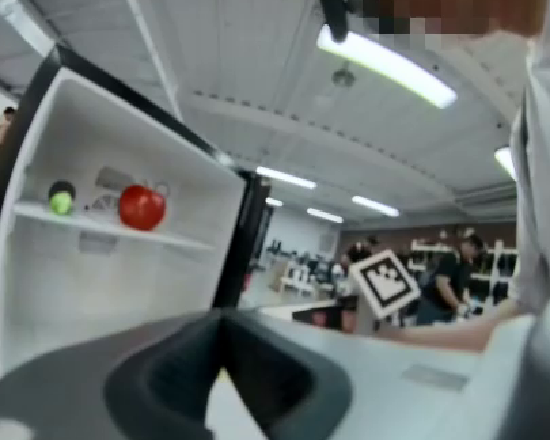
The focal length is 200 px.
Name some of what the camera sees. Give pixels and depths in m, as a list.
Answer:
- long white ceiling lamps (387, 68): 1.285 m

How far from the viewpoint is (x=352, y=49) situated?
1199 millimetres

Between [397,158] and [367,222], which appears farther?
[367,222]

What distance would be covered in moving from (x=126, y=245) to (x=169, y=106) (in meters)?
1.210

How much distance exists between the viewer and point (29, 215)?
11.3 centimetres

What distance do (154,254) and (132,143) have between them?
1.003 feet

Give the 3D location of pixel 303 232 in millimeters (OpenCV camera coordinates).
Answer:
(680, 306, 4975)

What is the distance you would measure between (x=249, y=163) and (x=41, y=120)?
14.522 ft

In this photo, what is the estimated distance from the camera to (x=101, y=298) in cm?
35.1

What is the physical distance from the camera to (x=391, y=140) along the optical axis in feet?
9.124

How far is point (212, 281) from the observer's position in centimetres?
40.9

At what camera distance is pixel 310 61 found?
1.761 m

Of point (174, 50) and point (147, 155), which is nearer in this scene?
point (147, 155)

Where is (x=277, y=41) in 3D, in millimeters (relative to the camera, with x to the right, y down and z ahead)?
(119, -1646, 1557)

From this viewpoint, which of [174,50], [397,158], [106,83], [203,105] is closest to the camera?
[106,83]

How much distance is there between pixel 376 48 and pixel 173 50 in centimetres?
194.8

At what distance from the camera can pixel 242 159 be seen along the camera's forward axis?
4.349 metres

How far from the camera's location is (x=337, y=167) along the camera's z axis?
13.048 ft
